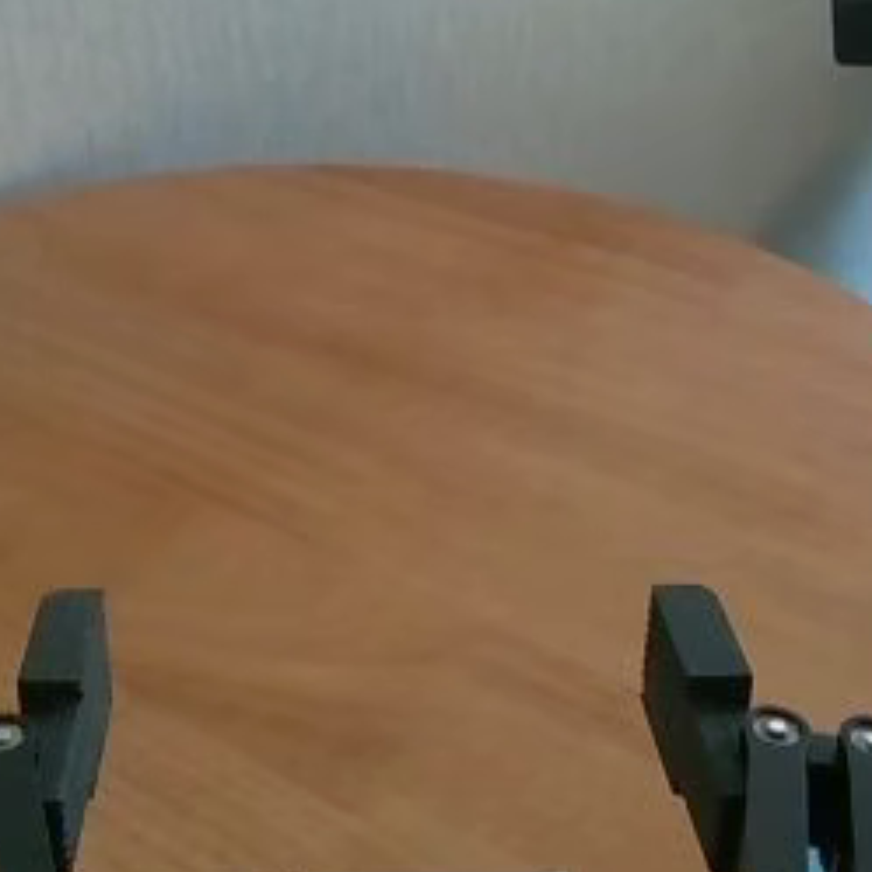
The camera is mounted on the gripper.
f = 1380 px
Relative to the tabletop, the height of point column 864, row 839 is 8.1 inches.
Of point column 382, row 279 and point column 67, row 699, point column 67, row 699 is higher.
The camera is 13.0 inches above the tabletop.
